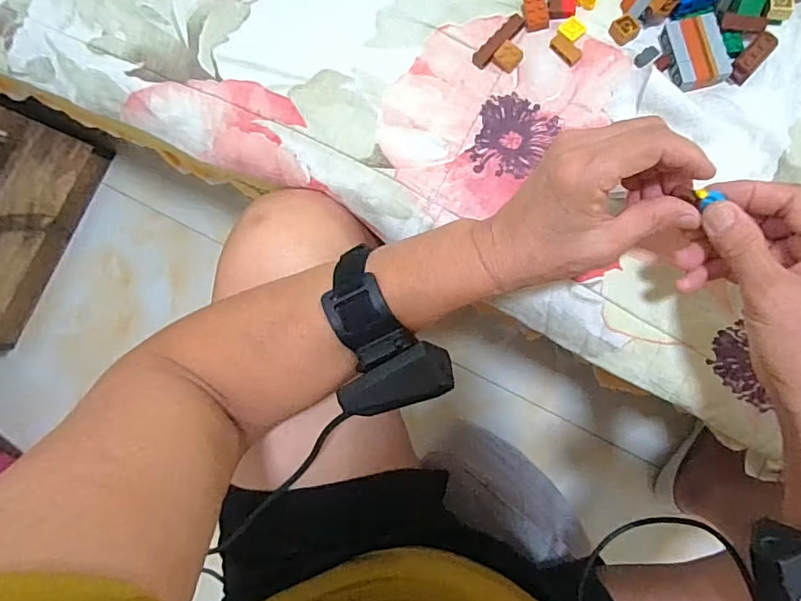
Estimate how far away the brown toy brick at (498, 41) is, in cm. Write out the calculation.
Edge pixels: (522, 16), (474, 65)
True size ≈ 5.2 cm
Size in pixels = √((522 − 474)² + (65 − 16)²) = 69 px
Focal length ≈ 510 px
Distance from the camera = focal length × true size ÷ size in pixels = 510 × 5.2 ÷ 69 = 38.4 cm
